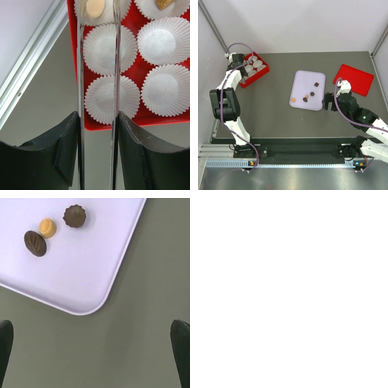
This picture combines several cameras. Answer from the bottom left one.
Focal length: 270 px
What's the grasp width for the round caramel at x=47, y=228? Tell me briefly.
roughly 0.9 inches
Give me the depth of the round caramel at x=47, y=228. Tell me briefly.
I'd say 13.6 inches.
